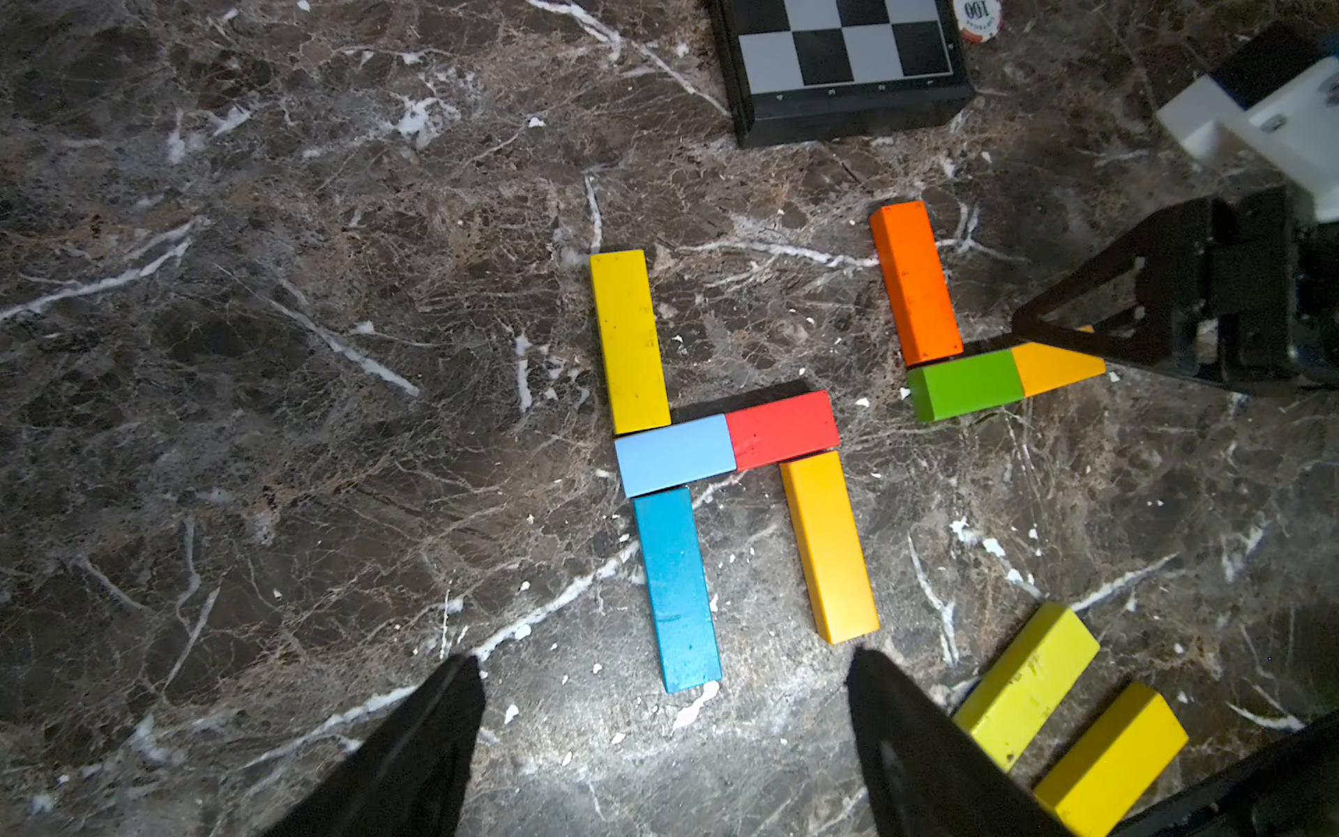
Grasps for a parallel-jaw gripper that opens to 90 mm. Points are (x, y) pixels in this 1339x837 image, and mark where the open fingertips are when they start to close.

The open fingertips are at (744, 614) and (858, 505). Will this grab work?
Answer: No

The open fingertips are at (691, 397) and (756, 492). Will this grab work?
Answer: Yes

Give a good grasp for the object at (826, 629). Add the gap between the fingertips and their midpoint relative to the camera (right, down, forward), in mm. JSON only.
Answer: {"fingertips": [[705, 407], [719, 486]], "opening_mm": 41, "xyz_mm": [30, 21, 257]}

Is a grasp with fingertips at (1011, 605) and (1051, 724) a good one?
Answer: Yes

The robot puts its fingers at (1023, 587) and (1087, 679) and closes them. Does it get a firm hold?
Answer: Yes

